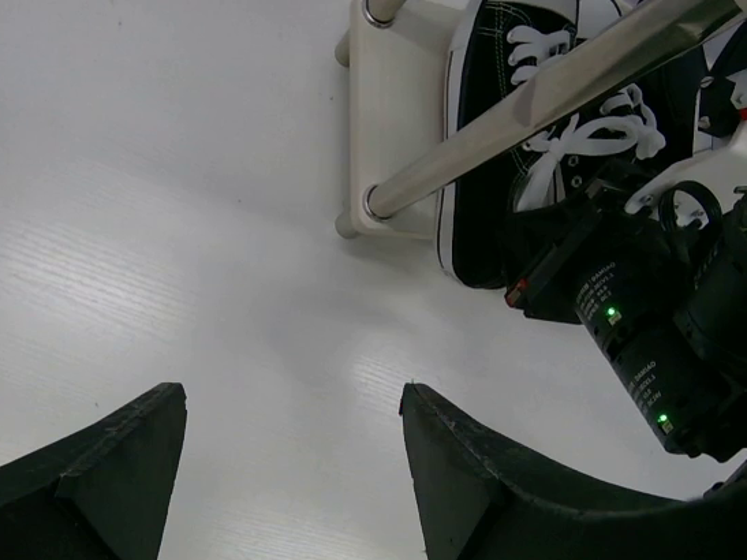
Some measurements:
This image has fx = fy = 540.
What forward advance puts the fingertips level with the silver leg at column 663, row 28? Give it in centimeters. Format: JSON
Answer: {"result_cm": 12}
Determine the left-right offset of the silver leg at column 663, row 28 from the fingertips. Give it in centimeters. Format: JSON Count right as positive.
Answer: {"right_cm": 13}
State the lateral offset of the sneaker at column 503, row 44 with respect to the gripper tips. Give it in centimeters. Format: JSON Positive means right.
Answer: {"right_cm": 15}
